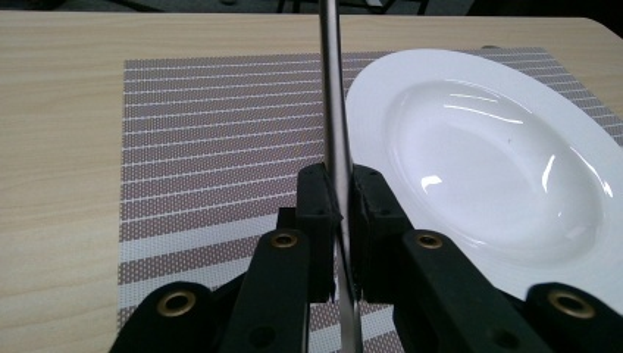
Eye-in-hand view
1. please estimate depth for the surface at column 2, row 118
~195 millimeters
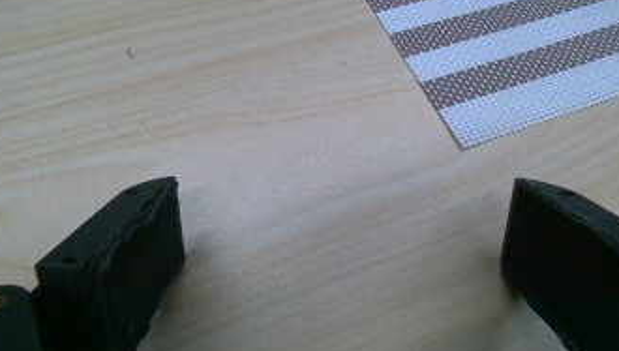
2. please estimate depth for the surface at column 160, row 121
~124 millimeters
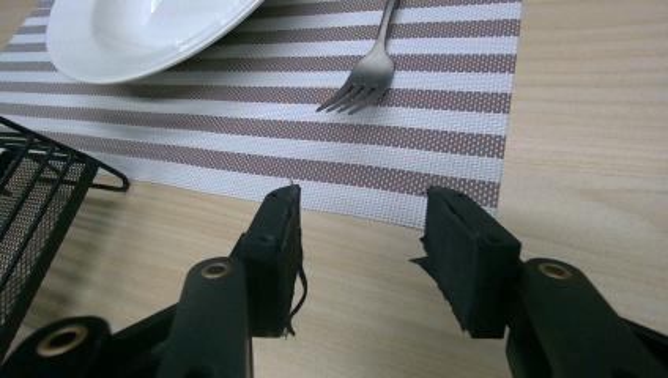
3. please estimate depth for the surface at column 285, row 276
~77 millimeters
